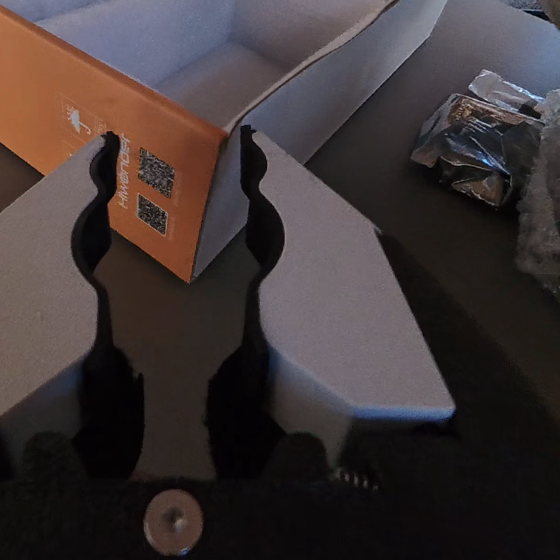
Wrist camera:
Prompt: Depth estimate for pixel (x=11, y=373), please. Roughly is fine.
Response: 7 cm

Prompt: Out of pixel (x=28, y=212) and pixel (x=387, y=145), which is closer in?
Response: pixel (x=28, y=212)

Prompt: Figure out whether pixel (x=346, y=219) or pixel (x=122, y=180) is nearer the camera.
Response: pixel (x=346, y=219)

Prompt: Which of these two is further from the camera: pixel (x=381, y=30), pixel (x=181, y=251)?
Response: pixel (x=381, y=30)

